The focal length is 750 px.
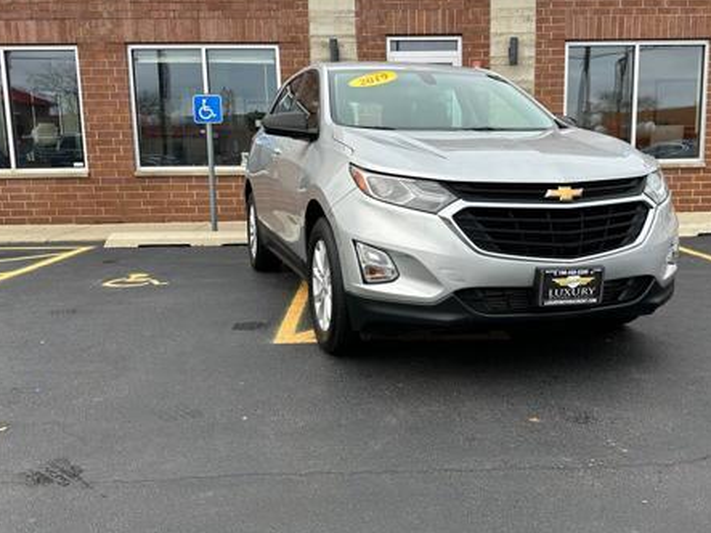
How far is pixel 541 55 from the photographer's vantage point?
1089cm

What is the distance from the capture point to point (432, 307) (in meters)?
3.74

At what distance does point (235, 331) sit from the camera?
5.28 meters

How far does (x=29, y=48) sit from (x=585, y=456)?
10.7 m

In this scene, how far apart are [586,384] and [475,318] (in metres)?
0.79

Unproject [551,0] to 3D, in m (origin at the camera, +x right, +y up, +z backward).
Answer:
(2.85, 3.87, -10.72)

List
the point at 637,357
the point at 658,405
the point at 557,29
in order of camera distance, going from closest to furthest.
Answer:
the point at 658,405
the point at 637,357
the point at 557,29

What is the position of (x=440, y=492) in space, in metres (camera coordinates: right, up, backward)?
(0.33, -0.88, -2.89)

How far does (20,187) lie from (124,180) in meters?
1.57

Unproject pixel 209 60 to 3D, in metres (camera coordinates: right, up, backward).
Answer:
(-2.15, 3.05, -11.25)

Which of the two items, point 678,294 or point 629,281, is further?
point 678,294

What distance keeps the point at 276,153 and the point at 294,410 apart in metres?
2.65

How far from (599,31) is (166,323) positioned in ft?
27.0

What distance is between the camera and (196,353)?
479cm

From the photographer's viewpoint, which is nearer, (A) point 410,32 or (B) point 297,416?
(B) point 297,416

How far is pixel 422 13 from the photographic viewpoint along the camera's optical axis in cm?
1079

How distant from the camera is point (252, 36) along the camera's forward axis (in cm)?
1096

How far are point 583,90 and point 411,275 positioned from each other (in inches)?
336

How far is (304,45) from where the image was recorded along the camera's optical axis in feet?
36.0

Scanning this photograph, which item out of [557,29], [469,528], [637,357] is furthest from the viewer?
[557,29]

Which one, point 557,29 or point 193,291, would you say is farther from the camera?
point 557,29

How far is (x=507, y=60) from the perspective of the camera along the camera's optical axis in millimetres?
10856

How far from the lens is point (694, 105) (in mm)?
11227
